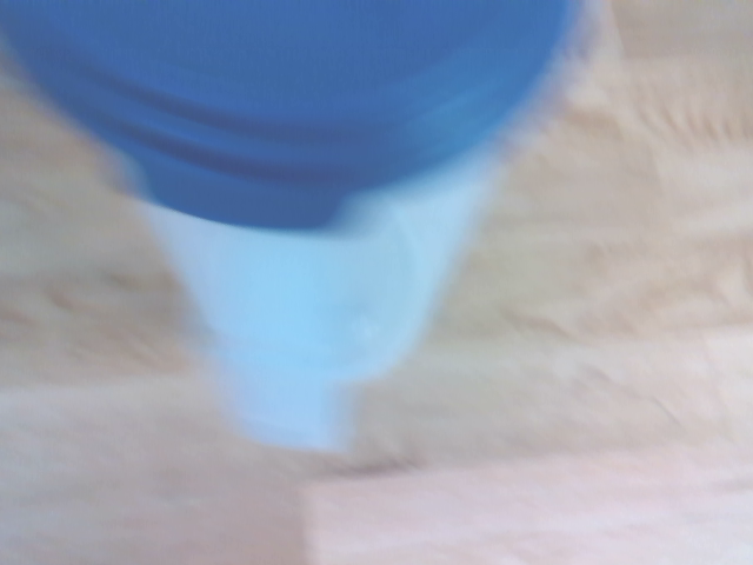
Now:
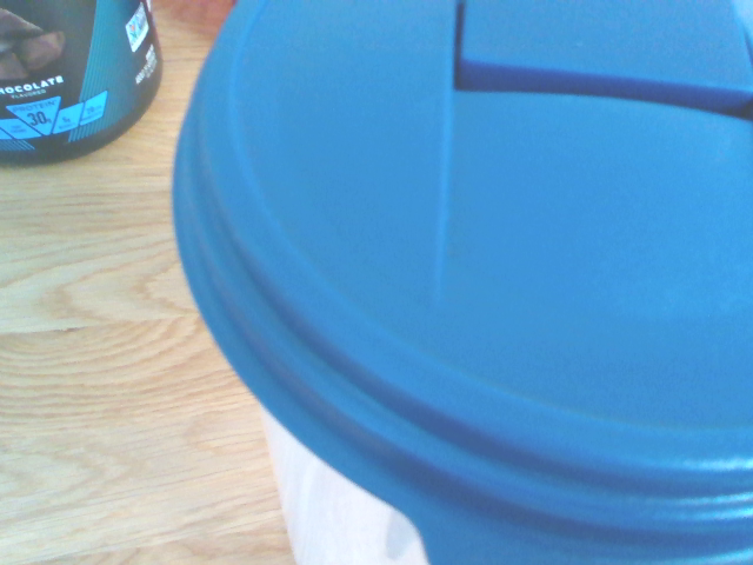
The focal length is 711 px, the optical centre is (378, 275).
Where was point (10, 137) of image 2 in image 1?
out of view
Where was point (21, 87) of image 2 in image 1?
out of view
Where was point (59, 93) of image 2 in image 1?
out of view
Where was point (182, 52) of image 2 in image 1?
out of view
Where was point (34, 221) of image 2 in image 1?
out of view
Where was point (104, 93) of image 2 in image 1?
out of view
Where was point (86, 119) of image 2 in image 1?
out of view
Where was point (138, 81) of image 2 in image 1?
out of view
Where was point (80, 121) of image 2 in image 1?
out of view
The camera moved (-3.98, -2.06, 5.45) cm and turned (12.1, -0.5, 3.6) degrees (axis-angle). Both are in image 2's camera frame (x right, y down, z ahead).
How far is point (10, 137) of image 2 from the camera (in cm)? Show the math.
Same point in image 1: out of view, so can't triangulate
Depth by eye ~ 34.6 cm
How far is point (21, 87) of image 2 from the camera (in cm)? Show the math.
Same point in image 1: out of view, so can't triangulate
Depth by eye ~ 32.2 cm
